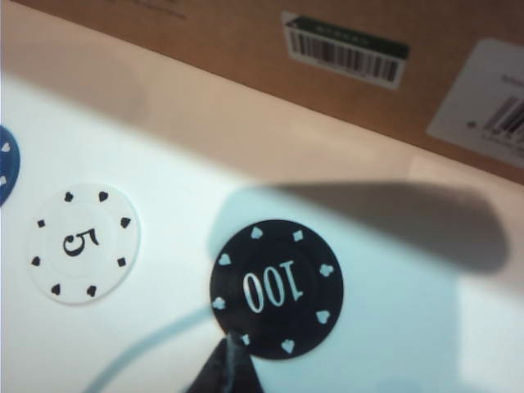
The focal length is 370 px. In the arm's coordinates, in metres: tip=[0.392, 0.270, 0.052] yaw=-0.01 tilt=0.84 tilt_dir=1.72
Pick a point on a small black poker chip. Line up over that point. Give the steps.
Small black poker chip: pixel (277, 286)
Spot straight below the gripper: (240, 336)
Gap right in the picture ≈ 0.010 m
Gap up in the picture ≈ 0.014 m
Picture right, in the arm's axes = (cos(yaw), sin(yaw)) = (cos(-0.01), sin(-0.01)) = (1.000, -0.010)
Picture up, in the arm's axes = (-sin(yaw), cos(yaw)) = (0.010, 1.000)
Move = gap right × picture right + gap up × picture up = 0.010 × (1.000, -0.010) + 0.014 × (0.010, 1.000) = (0.010, 0.014) m
Target = tip + move = (0.392, 0.270) + (0.010, 0.014) = (0.402, 0.284) m
Length of the move = √(0.010² + 0.014²) = 0.017 m
Lined up already (within 0.02 m)? 0.017 < 0.02, so yes
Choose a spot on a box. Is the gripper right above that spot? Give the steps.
Box: pixel (426, 74)
Spot straight below the gripper: (240, 336)
Gap right in the picture ≈ 0.046 m
Gap up in the picture ≈ 0.055 m
Picture right, in the arm's axes = (cos(yaw), sin(yaw)) = (cos(-0.01), sin(-0.01)) = (1.000, -0.010)
Picture up, in the arm's axes = (-sin(yaw), cos(yaw)) = (0.010, 1.000)
Move = gap right × picture right + gap up × picture up = 0.046 × (1.000, -0.010) + 0.055 × (0.010, 1.000) = (0.047, 0.055) m
Target = tip + move = (0.392, 0.270) + (0.047, 0.055) = (0.439, 0.325) m
Length of the move = √(0.047² + 0.055²) = 0.072 m
Lined up (within 0.02 m)? 0.072 ≥ 0.02, so no
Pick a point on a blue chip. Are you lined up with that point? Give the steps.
Blue chip: pixel (10, 153)
Spot straight below the gripper: (240, 336)
Gap right in the picture ≈ -0.085 m
Gap up in the picture ≈ 0.058 m
Picture right, in the arm's axes = (cos(yaw), sin(yaw)) = (cos(-0.01), sin(-0.01)) = (1.000, -0.010)
Picture up, in the arm's axes = (-sin(yaw), cos(yaw)) = (0.010, 1.000)
Move = gap right × picture right + gap up × picture up = -0.085 × (1.000, -0.010) + 0.058 × (0.010, 1.000) = (-0.084, 0.059) m
Target = tip + move = (0.392, 0.270) + (-0.084, 0.059) = (0.308, 0.329) m
Length of the move = √((-0.084)² + 0.059²) = 0.103 m
Lined up (within 0.02 m)? 0.103 ≥ 0.02, so no
